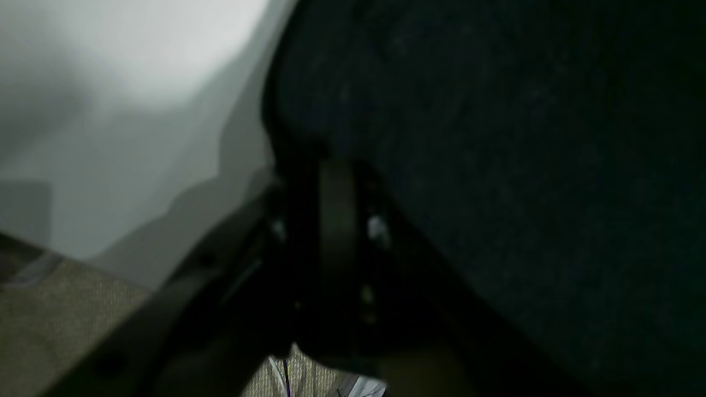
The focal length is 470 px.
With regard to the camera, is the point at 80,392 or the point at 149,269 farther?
the point at 149,269

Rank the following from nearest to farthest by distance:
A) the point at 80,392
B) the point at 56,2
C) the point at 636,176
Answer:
the point at 80,392 → the point at 56,2 → the point at 636,176

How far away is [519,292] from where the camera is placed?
151 mm

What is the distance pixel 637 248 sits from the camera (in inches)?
6.16

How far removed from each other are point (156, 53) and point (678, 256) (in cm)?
17.1

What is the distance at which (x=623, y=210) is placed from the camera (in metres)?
0.154

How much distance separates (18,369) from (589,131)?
88.1 cm

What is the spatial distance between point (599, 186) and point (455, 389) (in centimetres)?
11.1

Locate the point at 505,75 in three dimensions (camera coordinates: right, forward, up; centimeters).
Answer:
(4.4, 13.8, 3.6)

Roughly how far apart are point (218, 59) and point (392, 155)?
5.4 cm

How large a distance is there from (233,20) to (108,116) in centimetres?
4.0

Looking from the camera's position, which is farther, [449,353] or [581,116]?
[581,116]

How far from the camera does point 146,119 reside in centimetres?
11.6

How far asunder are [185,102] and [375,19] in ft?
0.179

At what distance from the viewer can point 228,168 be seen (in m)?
0.122

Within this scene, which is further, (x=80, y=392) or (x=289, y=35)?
(x=289, y=35)

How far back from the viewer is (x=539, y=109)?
143 mm

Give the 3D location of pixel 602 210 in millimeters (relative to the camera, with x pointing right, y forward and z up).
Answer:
(78, 153, -4)

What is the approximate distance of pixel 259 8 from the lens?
0.387 feet

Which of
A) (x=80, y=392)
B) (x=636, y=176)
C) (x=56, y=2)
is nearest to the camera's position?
(x=80, y=392)

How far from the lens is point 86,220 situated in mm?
115

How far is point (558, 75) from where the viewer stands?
141 millimetres

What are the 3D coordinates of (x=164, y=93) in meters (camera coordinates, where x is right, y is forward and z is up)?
(-0.049, 0.116, 0.027)
